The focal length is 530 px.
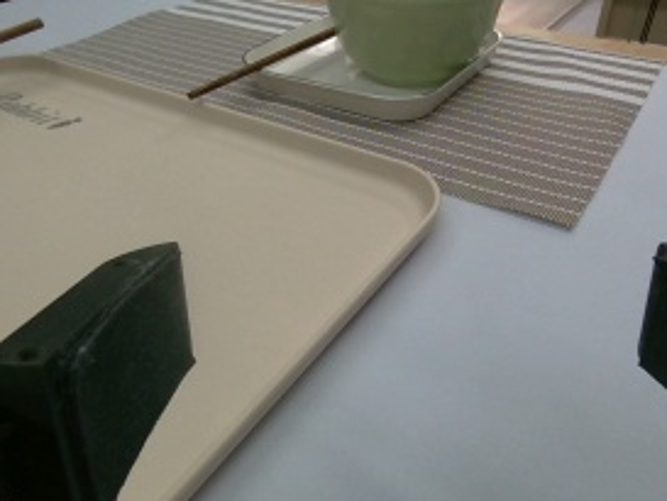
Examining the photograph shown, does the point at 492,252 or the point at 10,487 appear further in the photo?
the point at 492,252

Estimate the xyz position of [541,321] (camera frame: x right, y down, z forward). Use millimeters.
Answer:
(79, 27, 195)

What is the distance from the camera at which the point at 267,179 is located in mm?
282

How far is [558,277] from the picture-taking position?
212 mm

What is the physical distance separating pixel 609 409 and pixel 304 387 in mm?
101

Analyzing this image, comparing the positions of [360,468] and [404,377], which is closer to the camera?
[360,468]

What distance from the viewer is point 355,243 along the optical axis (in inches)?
9.29

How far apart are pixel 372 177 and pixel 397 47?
10.5 centimetres

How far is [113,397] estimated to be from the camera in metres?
0.074

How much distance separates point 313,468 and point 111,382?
0.339ft

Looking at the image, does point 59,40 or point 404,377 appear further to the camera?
point 59,40

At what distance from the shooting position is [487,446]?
0.159 metres

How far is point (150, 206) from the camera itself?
0.272m

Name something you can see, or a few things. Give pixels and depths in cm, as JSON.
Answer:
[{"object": "bowl", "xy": [419, 13], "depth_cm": 30.2}]

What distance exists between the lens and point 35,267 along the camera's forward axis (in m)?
0.243

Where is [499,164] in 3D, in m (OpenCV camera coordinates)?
(0.090, -0.046, 0.279)

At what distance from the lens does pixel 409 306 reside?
0.209 meters

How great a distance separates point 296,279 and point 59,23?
0.452 meters
